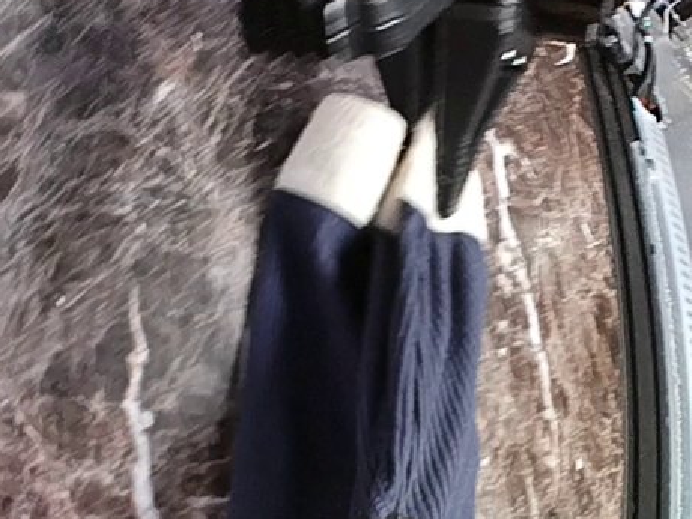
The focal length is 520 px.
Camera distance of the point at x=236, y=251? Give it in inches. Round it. roughly 6 inches
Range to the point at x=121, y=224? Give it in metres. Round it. roughly 0.14 metres
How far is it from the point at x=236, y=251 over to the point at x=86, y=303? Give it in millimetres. roughly 50 millimetres
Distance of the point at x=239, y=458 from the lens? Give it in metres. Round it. roughly 0.14 metres
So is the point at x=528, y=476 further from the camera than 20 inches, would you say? no
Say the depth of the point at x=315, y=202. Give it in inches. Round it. roughly 6 inches
